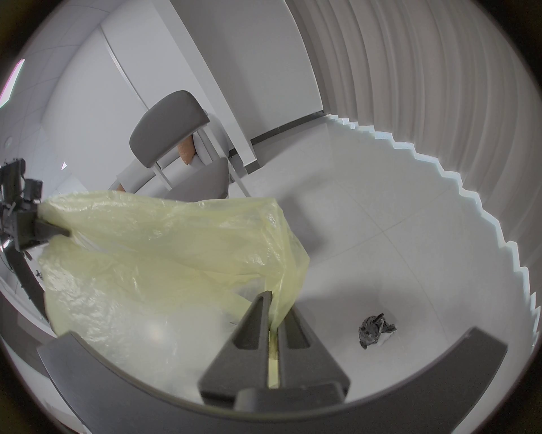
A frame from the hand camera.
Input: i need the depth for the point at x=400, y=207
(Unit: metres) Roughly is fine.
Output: 0.59 meters.
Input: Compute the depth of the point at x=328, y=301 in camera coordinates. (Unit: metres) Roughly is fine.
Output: 0.49 meters.
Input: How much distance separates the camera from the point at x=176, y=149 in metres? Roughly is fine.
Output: 1.37 meters.
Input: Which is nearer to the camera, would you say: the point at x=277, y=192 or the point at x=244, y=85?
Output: The point at x=277, y=192.
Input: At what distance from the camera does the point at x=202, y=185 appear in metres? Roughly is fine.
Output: 0.48 meters.
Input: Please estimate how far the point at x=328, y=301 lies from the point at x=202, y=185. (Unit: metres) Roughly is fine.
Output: 0.63 meters.
